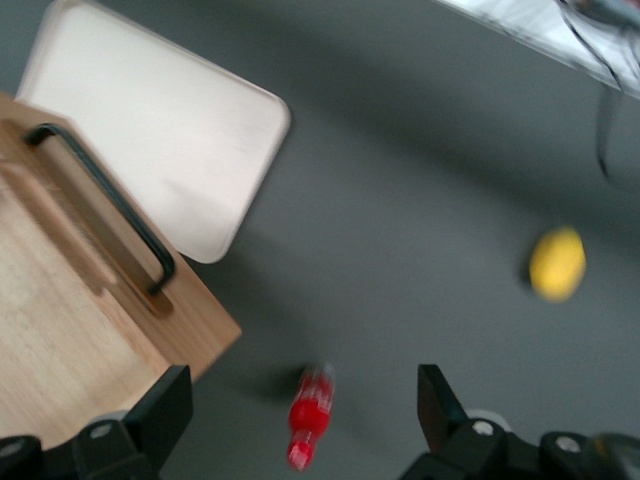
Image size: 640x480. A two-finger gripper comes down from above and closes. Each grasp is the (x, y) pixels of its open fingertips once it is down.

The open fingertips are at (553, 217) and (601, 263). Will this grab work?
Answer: No

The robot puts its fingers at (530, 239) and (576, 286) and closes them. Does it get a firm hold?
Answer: Yes

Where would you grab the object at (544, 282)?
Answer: [[523, 275], [584, 252]]

